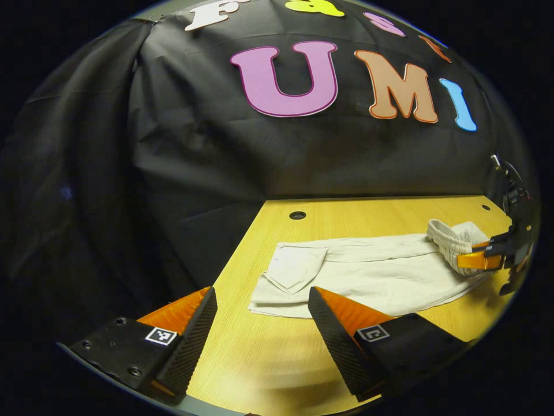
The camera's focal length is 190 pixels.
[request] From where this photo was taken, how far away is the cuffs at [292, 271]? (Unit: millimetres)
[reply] 339 mm
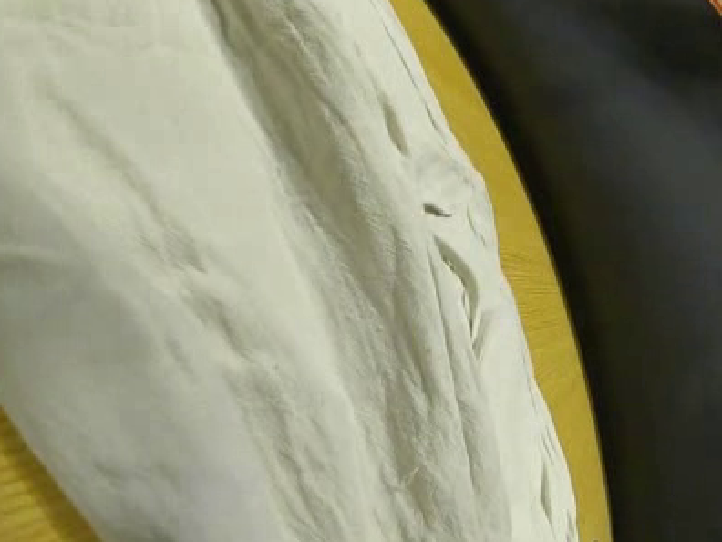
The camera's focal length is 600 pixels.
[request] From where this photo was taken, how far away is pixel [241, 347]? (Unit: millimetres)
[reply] 147 mm
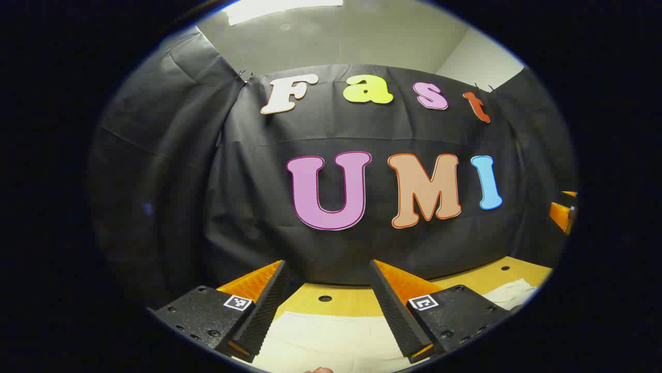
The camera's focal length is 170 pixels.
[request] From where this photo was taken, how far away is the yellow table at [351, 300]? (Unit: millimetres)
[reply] 489 mm
